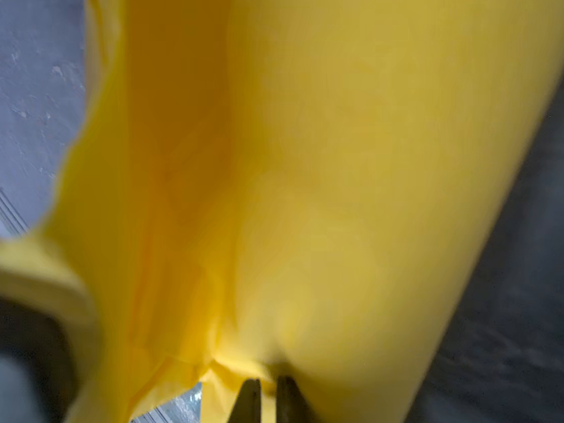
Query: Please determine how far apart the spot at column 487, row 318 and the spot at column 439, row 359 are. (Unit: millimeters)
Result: ~14 millimeters
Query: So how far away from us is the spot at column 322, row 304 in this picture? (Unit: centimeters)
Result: Depth: 7.4 centimeters.
